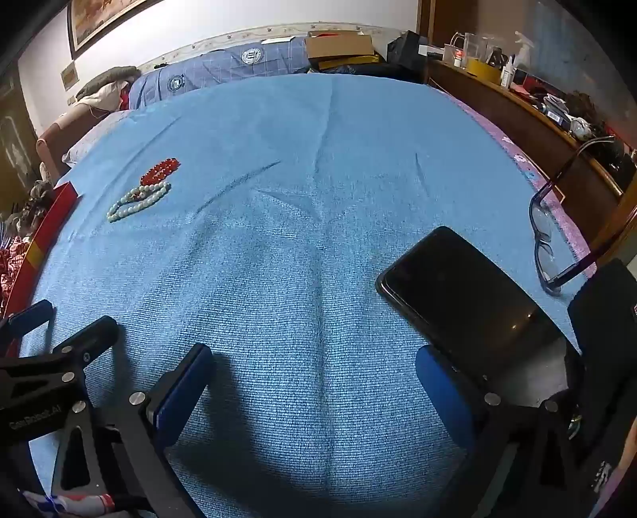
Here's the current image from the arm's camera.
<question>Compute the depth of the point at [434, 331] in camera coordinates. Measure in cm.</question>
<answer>about 11.2 cm</answer>
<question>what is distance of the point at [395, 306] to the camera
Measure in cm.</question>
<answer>about 12.5 cm</answer>
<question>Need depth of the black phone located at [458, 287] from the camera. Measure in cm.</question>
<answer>about 12.6 cm</answer>
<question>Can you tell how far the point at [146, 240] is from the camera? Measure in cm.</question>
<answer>about 16.3 cm</answer>
